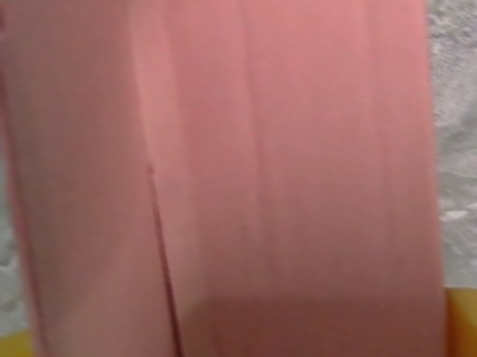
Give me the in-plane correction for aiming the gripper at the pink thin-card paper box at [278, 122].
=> Left: 0.4 cm; up: 3.8 cm
